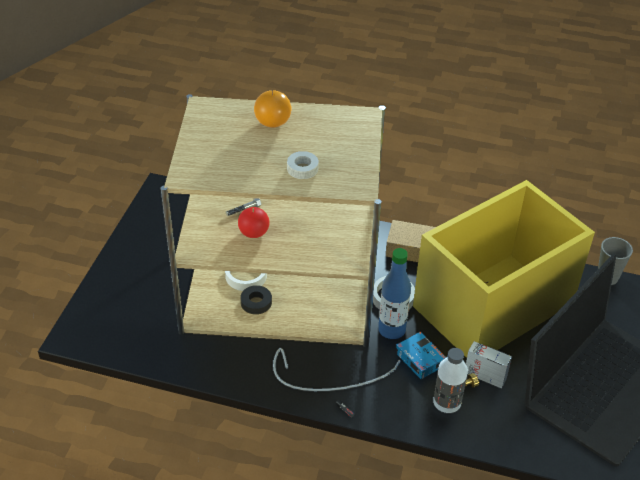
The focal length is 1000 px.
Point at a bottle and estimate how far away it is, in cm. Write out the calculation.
Location: (395, 297)
Edge pixels: (382, 292), (409, 294)
Span in the image = √((409 - 382)² + (294 - 292)²) = 27 px
True span ≈ 5.5 cm
Depth = focal length · true span / span in the image = 1000 · 5.5 / 27 = 203.7 cm
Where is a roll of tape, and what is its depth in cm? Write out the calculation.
Location: (254, 293)
Edge pixels: (241, 300), (271, 300)
Span in the image = 271 - 241 = 30 px
True span ≈ 6.5 cm
Depth = focal length · true span / span in the image = 1000 · 6.5 / 30 = 216.7 cm
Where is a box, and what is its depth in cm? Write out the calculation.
Location: (420, 355)
Edge pixels: (408, 365), (430, 343)
Span in the image = √((430 - 408)² + (365 - 343)²) = 31 px
True span ≈ 6.8 cm
Depth = focal length · true span / span in the image = 1000 · 6.8 / 31 = 219.4 cm
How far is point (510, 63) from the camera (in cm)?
409.2
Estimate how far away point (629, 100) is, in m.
3.927
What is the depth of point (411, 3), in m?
4.408
